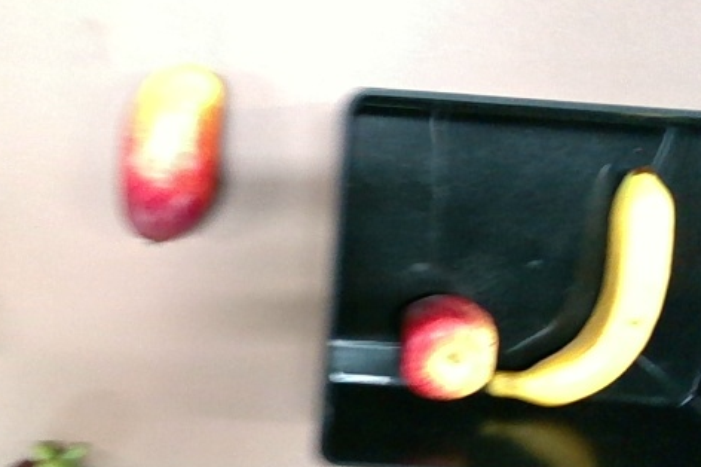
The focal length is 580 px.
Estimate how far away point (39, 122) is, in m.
0.415
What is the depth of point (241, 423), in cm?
48.8
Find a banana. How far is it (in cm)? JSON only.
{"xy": [621, 295], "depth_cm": 40.6}
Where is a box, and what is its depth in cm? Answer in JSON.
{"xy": [465, 192], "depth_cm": 41.9}
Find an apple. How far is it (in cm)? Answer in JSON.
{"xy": [447, 348], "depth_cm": 40.0}
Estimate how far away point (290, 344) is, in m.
0.464
